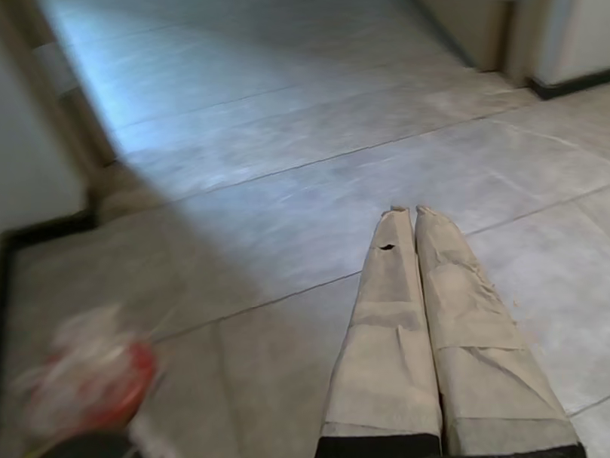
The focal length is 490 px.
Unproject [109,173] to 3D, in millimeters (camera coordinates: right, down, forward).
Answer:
(-482, -138, 1309)

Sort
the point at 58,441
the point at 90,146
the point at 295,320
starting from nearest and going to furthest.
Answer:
the point at 58,441 → the point at 295,320 → the point at 90,146

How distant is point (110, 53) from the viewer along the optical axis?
5.932 feet

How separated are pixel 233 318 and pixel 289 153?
508 mm

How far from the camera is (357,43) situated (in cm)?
169.2

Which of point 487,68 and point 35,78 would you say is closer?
point 35,78

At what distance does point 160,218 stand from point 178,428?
1.690 feet

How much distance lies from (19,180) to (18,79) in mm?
201

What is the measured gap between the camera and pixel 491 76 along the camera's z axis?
1455 millimetres

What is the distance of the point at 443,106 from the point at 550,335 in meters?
0.766

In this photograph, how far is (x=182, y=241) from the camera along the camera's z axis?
1.109 m

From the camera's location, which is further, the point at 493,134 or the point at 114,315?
the point at 493,134

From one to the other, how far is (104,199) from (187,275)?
1.156ft

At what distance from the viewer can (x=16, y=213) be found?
1.115 m

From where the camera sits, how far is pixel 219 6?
2030 millimetres

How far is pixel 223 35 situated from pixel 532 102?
1.102 metres

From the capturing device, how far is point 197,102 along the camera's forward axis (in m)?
1.513

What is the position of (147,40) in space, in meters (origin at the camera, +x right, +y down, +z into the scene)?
(-0.550, -0.667, 1.854)

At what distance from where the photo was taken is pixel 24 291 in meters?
1.060

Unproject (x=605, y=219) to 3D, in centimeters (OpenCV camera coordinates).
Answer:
(65.4, -2.1, 99.9)

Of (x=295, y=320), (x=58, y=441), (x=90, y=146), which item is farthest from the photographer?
(x=90, y=146)

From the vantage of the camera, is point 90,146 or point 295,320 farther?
point 90,146

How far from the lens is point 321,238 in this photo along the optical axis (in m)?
1.062
